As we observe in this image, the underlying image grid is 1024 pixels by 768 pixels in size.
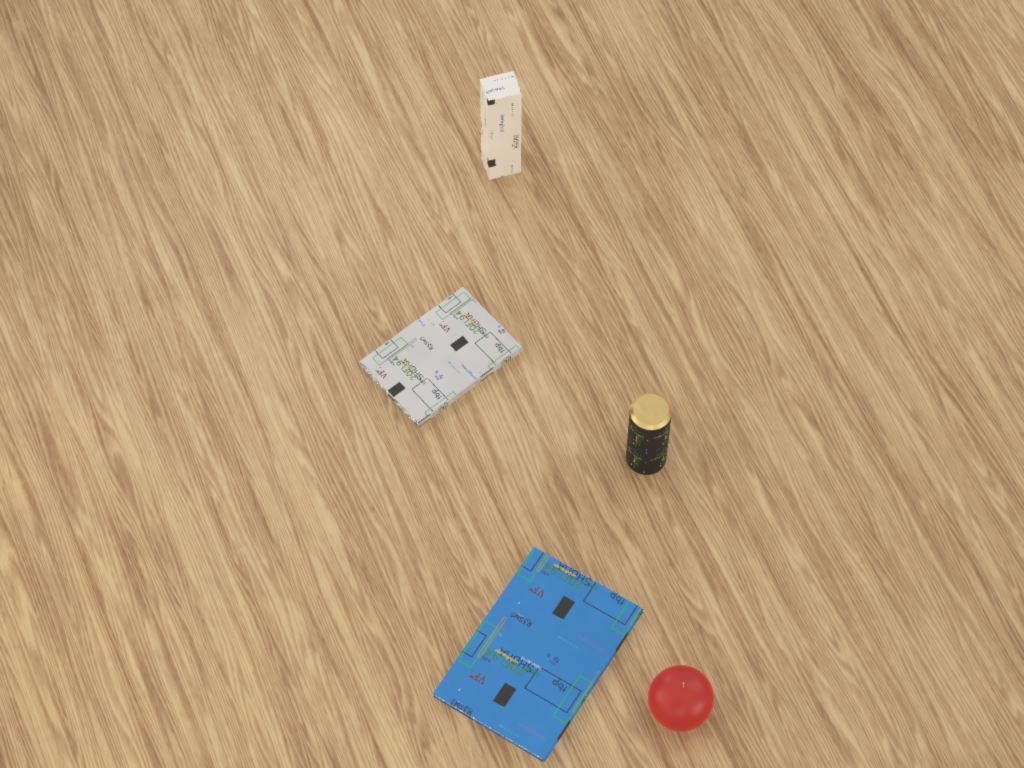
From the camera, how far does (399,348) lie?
11.078ft

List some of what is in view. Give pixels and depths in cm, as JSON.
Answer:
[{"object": "book", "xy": [538, 654], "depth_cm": 316.5}]

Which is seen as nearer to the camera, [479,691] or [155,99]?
[479,691]

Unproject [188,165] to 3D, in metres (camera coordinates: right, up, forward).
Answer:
(-0.450, 0.304, 3.533)

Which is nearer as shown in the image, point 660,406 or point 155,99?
point 660,406

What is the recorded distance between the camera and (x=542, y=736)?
3.113m

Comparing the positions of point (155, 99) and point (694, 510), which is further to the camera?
point (155, 99)

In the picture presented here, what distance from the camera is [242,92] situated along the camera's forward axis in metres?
3.594

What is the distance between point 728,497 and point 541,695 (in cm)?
37.1

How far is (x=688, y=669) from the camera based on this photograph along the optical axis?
10.157ft

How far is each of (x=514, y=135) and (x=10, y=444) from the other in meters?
0.790

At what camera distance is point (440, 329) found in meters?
3.391

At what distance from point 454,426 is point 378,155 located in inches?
17.42

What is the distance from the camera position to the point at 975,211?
3499 mm

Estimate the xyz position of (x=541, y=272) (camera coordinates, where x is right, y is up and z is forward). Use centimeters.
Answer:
(4.0, 15.2, 345.0)

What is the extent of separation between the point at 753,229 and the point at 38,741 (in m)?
1.180

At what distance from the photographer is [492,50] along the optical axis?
3.630 m

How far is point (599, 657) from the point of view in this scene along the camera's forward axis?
3163mm
